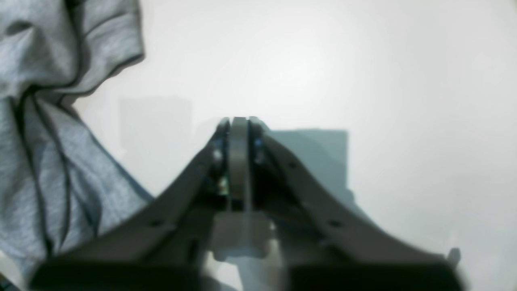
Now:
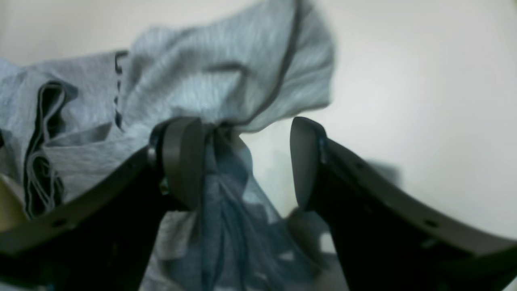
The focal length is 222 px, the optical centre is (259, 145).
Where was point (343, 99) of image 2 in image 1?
[146, 47]
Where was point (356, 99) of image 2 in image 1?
[157, 45]
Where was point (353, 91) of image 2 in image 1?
[153, 38]
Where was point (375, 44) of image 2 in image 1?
out of view
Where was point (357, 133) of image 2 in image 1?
[166, 80]
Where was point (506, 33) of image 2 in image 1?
out of view
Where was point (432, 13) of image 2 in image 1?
out of view
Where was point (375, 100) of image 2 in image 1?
[172, 44]
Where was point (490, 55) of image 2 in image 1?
out of view
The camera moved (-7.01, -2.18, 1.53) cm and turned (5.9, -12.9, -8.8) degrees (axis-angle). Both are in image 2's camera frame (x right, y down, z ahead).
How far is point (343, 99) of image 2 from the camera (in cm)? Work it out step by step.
Match in image 1: (146, 47)
Lens distortion: small
Corrected for the turn = (146, 47) rotated by (-5.9, 12.9, 8.8) degrees = (219, 69)
Shift in x = 219 - 343 = -124 px
Pixels from centre = 219 - 259 = -40 px
Depth = (focal length * move right - pixels from centre * move ahead) / shift = (222 * (-7.01) - (-40) * 1.53) / (-124) = (-1556.22 - (-61.2)) / (-124) = -1495.02 / (-124) = 12.1 cm
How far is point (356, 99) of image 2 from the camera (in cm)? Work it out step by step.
Match in image 1: (157, 45)
Lens distortion: small
Corrected for the turn = (157, 45) rotated by (-5.9, 12.9, 8.8) degrees = (228, 68)
Shift in x = 228 - 356 = -128 px
Pixels from centre = 228 - 259 = -31 px
Depth = (focal length * move right - pixels from centre * move ahead) / shift = (222 * (-7.01) - (-31) * 1.53) / (-128) = (-1556.22 - (-47.43)) / (-128) = -1508.79 / (-128) = 11.8 cm
